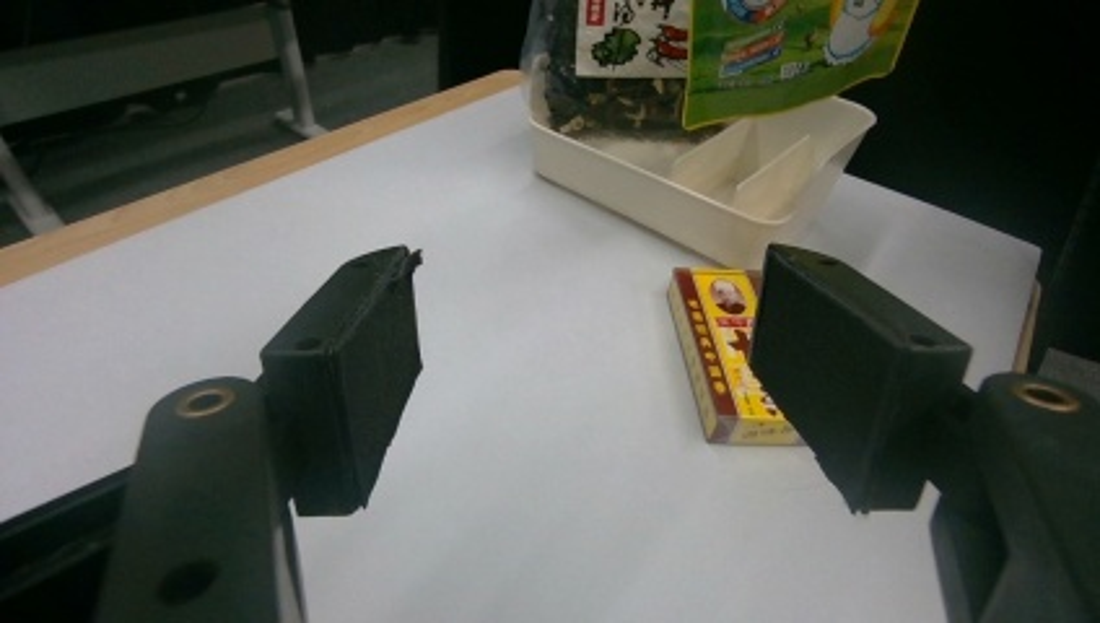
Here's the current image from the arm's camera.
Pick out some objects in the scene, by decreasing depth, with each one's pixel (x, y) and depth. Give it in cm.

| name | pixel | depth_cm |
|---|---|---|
| clear plastic food bag | [655, 68] | 42.7 |
| white plastic tray | [758, 183] | 39.6 |
| yellow red small box | [714, 312] | 33.9 |
| green snack bag | [745, 55] | 31.3 |

